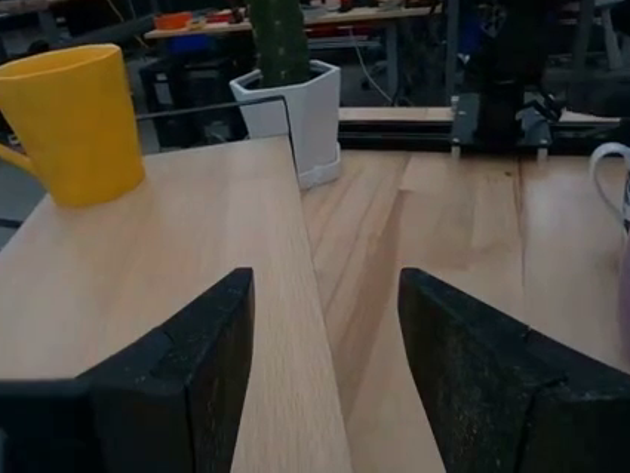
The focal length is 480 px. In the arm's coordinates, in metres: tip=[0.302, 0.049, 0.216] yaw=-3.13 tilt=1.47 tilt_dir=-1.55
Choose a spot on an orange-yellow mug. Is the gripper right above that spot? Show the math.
Orange-yellow mug: at (58, 94)
Going straight down, the gripper lands: below the image
Gap right in the image ~ -0.154 m
Gap up in the image ~ 0.210 m
Image right, in the arm's axes = (cos(yaw), sin(yaw)) = (cos(-3.13), sin(-3.13)) = (-1.000, -0.012)
Image up, in the arm's axes = (-sin(yaw), cos(yaw)) = (0.012, -1.000)
Move = gap right * image right + gap up * image up = -0.154 * (-1.000, -0.012) + 0.210 * (0.012, -1.000) = (0.157, -0.208) m
Goal = tip + move = (0.302, 0.049) + (0.157, -0.208) = (0.459, -0.159) m
Distance to move = sqrt(0.157**2 + (-0.208)**2) = 0.261 m
Lined up (within 0.02 m)? 0.261 >= 0.02, so no
